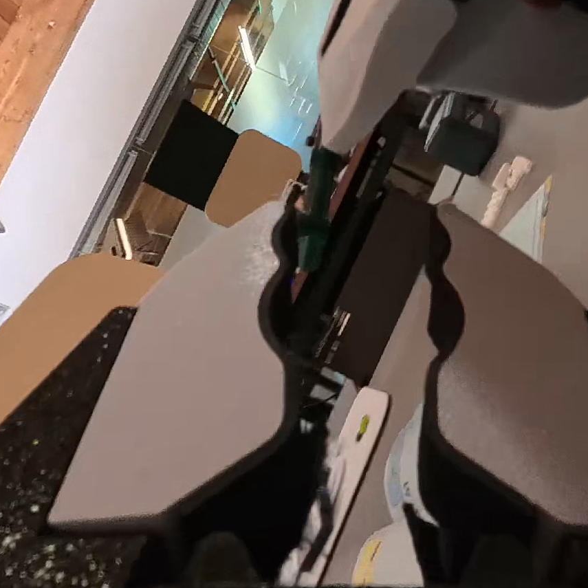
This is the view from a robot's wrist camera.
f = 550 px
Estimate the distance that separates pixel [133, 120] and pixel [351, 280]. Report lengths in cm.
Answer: Around 377.6cm.
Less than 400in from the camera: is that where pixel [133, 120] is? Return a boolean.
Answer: True
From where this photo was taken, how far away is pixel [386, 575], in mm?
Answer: About 270mm from the camera.
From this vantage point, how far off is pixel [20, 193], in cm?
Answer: The depth is 411.3cm.
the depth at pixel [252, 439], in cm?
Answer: I'd say 7.4cm.
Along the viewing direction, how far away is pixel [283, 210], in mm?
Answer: Depth: 119mm.
